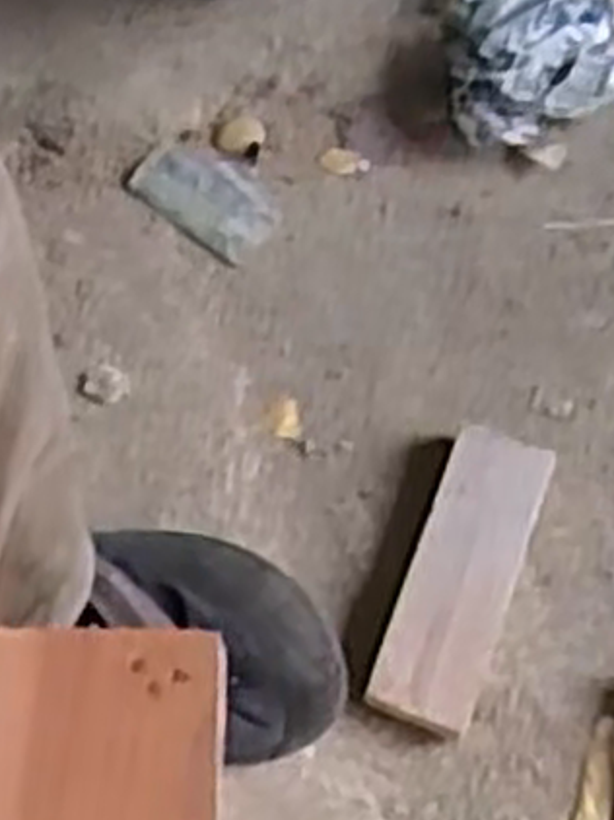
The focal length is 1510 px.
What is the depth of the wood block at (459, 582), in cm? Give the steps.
Edge pixels: (514, 438), (410, 725)
True size ≈ 15.2 cm
Apparent size = sqrt((514 - 410)^2 + (725 - 438)^2) = 305 px
Depth = focal length * true size / apparent size = 1510 * 15.2 / 305 = 75.3 cm
